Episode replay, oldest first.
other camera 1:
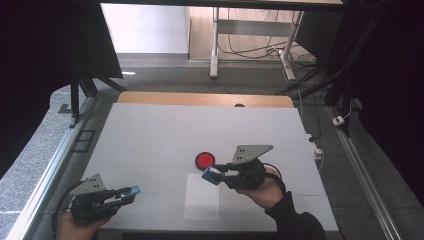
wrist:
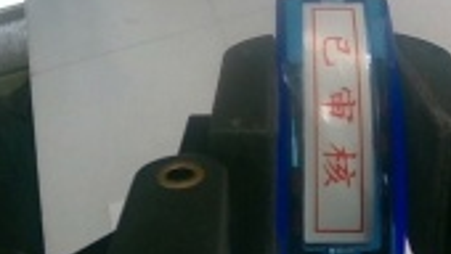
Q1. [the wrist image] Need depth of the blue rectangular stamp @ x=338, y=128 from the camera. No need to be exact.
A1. 4 in

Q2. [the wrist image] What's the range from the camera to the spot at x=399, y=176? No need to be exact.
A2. 3 in

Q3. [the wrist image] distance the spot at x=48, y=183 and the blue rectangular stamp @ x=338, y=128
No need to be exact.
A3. 9 in

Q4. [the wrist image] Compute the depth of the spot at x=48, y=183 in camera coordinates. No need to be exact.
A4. 11 in

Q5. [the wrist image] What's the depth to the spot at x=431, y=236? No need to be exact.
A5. 3 in

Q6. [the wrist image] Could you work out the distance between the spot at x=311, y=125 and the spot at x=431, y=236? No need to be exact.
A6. 1 in

